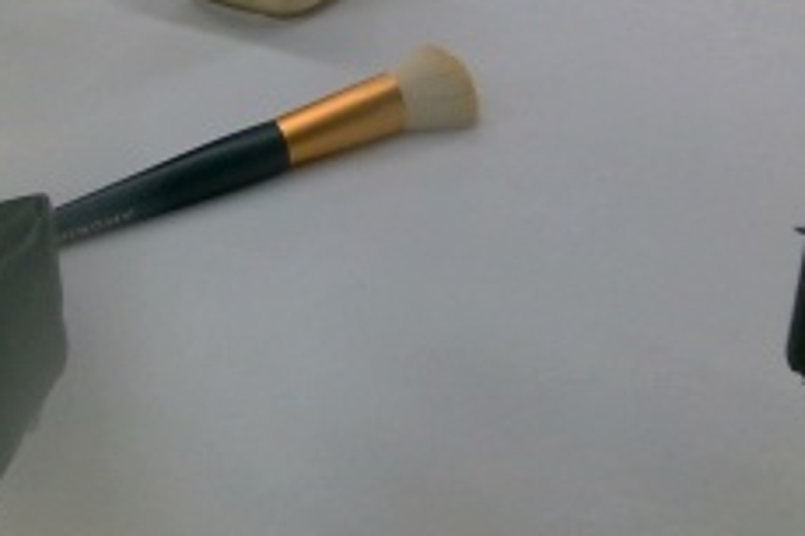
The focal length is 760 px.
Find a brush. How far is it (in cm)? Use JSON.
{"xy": [414, 96], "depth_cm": 27.0}
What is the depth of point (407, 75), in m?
0.27
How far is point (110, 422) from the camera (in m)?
0.18
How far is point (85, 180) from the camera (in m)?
0.27
